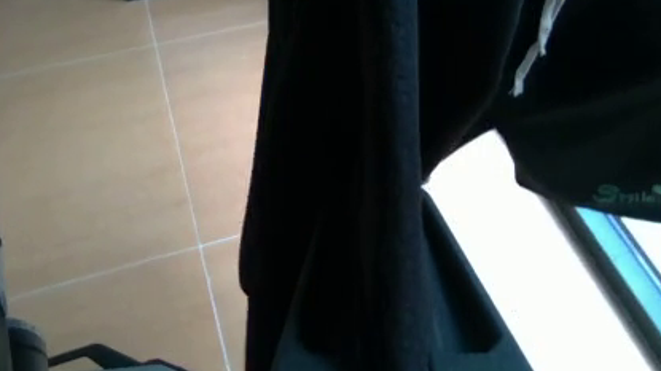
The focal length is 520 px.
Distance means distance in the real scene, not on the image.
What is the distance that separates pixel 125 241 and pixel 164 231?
0.321 feet

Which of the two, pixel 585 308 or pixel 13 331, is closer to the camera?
pixel 13 331

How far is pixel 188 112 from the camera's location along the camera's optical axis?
1.488m

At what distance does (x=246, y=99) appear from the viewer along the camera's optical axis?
1.519 meters

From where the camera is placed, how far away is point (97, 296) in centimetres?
118.6

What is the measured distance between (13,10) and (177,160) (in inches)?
34.07

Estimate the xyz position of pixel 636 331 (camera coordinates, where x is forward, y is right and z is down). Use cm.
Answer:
(115.4, 71.5, 34.2)

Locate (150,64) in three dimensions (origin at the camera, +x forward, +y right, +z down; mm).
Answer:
(1591, -544, -365)

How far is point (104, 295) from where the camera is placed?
3.900 feet

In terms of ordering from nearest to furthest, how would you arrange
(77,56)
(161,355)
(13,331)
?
(13,331) → (161,355) → (77,56)

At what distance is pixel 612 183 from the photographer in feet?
1.997

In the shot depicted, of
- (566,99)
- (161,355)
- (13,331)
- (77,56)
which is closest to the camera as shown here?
(13,331)

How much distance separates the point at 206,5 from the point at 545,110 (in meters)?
1.439

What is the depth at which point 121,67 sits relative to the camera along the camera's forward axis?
158.2 cm

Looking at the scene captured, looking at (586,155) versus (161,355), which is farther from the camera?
(161,355)

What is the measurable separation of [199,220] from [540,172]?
34.75 inches

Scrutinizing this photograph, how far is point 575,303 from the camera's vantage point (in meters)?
1.202

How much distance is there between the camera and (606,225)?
1.261 m

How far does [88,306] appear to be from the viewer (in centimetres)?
117.3

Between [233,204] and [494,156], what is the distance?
73.0 centimetres

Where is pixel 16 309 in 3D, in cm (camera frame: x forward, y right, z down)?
(116.1, -71.6, 28.5)

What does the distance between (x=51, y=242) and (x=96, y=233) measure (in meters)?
0.107

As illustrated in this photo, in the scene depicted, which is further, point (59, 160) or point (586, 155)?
point (59, 160)
